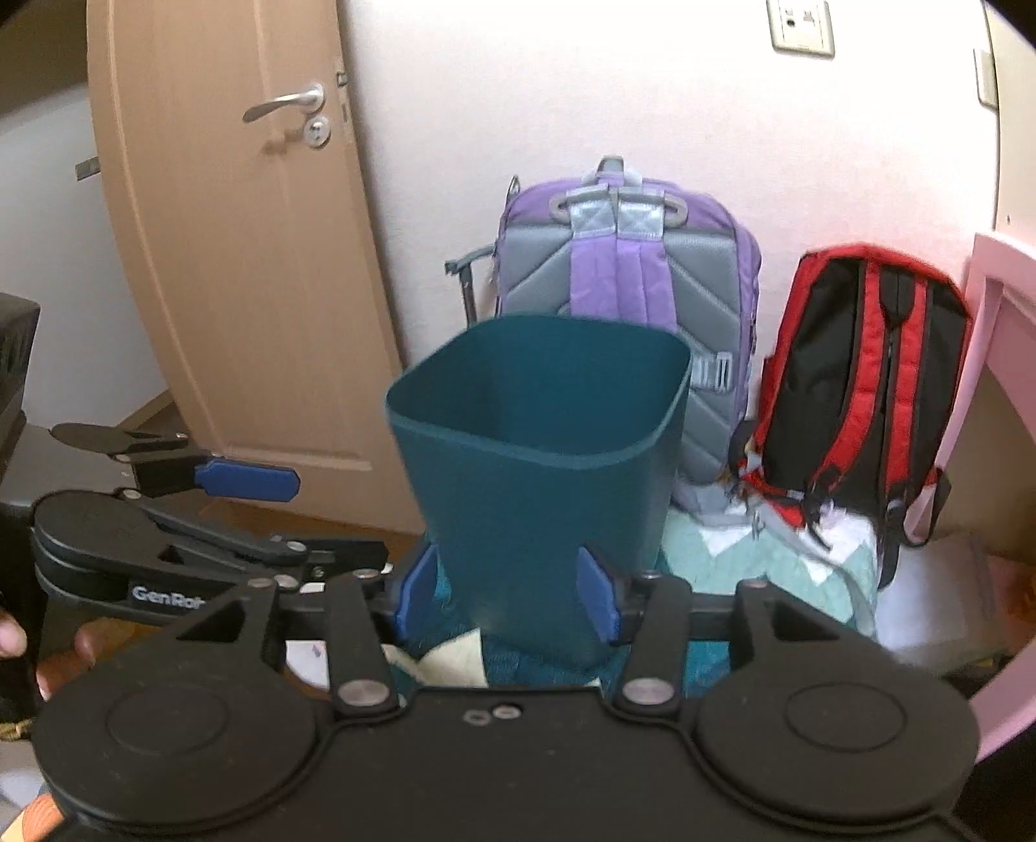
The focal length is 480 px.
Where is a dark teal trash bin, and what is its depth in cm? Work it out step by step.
Location: (537, 431)
Edge pixels: (496, 635), (550, 316)
Apparent size = sqrt((550 - 496)^2 + (635 - 316)^2) = 324 px
Actual size ≈ 33.6 cm
Distance from the camera = focal length * actual size / apparent size = 480 * 33.6 / 324 = 49.8 cm
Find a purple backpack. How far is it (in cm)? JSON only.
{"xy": [609, 243], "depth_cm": 47.3}
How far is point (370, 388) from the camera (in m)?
0.928
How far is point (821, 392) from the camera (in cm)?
51.1
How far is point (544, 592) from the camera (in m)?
0.388
